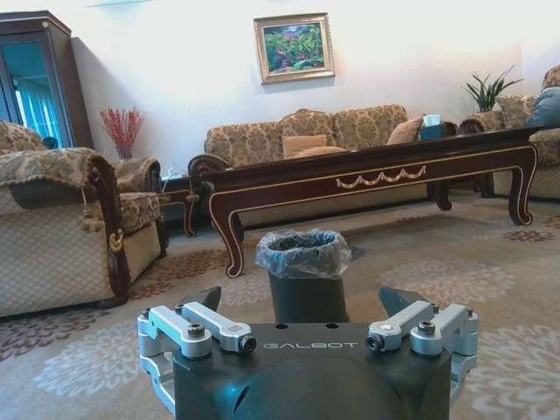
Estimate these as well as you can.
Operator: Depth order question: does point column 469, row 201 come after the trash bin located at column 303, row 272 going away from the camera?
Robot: yes
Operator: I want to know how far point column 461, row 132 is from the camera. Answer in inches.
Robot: The depth is 112.0 inches.
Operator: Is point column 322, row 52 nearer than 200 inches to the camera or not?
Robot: yes
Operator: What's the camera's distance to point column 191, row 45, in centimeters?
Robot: It's 351.2 centimeters away.
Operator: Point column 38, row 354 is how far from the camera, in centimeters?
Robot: Estimated at 111.0 centimeters.
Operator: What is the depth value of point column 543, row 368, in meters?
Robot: 0.704 meters from the camera.
